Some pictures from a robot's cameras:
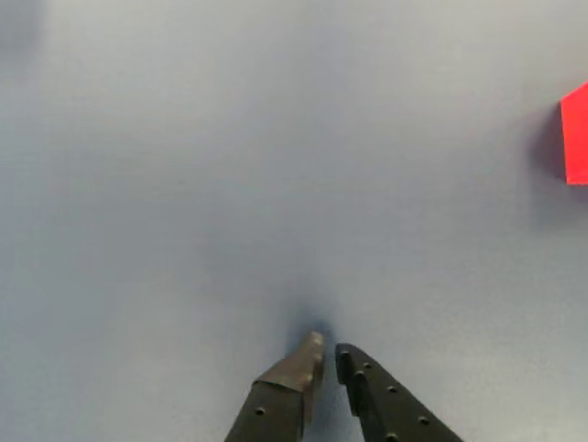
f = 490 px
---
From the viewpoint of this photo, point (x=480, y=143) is 0.16 metres away.
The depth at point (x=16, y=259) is 0.16 metres.
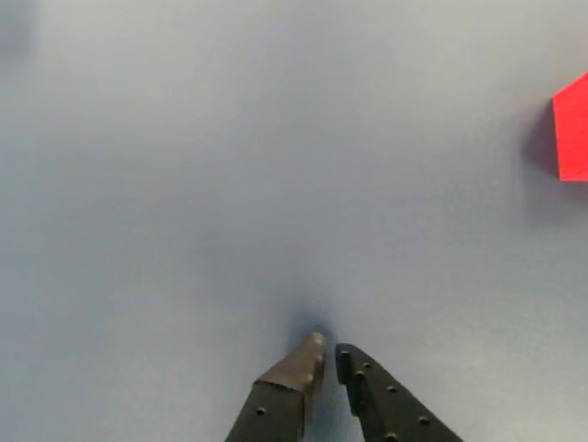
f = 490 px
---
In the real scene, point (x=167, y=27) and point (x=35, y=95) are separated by 0.05 metres, point to point.
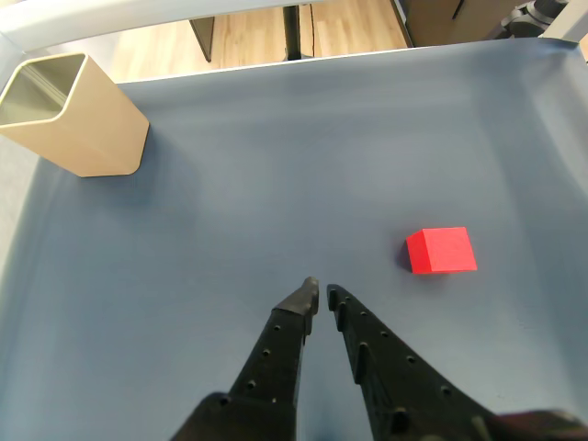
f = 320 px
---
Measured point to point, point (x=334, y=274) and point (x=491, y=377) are 0.11 metres apart.
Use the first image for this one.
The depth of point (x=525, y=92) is 0.17 metres.
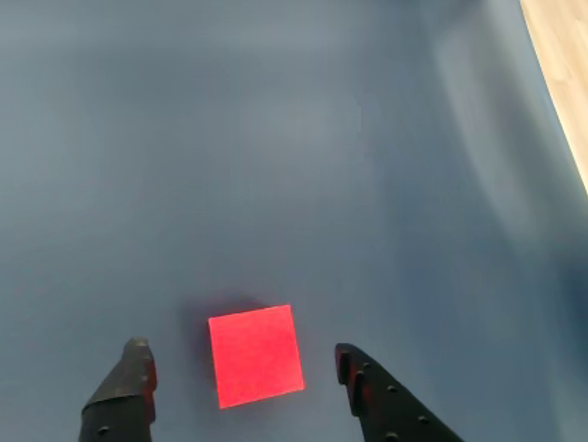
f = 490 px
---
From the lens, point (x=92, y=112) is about 0.23 metres away.
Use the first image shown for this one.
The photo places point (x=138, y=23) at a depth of 0.18 metres.
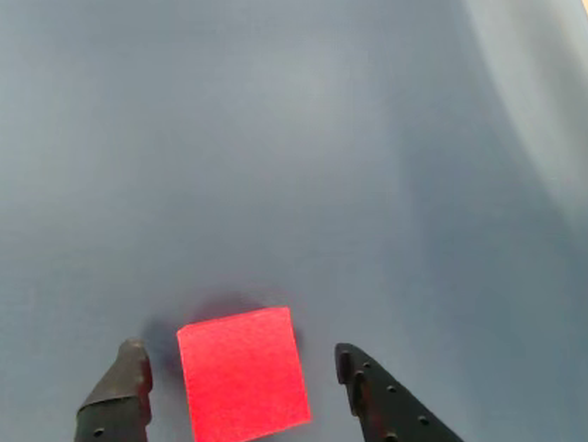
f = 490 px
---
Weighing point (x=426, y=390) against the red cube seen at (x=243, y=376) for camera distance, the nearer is the red cube seen at (x=243, y=376).
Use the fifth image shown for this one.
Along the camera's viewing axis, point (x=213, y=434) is 0.14 metres out.
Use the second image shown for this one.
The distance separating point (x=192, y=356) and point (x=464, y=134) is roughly 0.11 metres.
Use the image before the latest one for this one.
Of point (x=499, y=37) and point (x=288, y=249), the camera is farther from point (x=499, y=37).
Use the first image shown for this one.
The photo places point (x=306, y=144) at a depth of 0.17 metres.
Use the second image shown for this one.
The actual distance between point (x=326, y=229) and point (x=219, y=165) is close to 0.04 metres.
